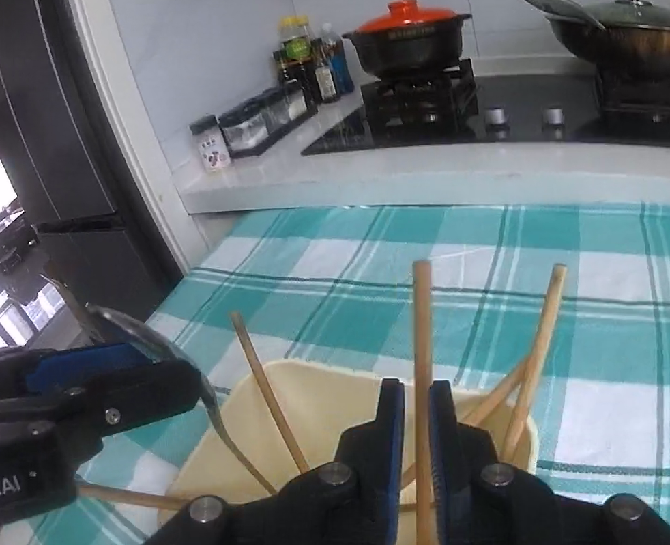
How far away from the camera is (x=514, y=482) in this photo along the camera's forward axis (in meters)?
0.07

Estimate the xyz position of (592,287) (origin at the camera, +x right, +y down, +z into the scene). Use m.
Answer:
(0.246, 0.014, 0.350)

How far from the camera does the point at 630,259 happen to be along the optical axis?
1.173ft

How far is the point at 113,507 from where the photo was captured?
320 millimetres

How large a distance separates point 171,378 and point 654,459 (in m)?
0.30

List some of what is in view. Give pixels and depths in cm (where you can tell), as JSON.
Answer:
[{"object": "upright wooden chopstick", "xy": [421, 327]}, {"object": "cream square utensil holder", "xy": [201, 457], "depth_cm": 19.9}]

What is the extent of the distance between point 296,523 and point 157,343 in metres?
0.10

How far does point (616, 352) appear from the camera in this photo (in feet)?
0.94

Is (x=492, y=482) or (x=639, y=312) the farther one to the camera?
(x=639, y=312)

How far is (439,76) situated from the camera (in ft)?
2.30

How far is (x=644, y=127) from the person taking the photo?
1.530ft

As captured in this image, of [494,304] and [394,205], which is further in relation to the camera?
[394,205]

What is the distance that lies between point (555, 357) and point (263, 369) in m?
0.23

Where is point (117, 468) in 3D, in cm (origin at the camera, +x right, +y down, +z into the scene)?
(-23.3, 19.5, 35.7)

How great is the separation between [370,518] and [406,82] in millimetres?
780

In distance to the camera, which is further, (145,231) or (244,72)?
(244,72)

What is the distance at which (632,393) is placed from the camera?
252mm

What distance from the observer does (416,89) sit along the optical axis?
2.344 feet
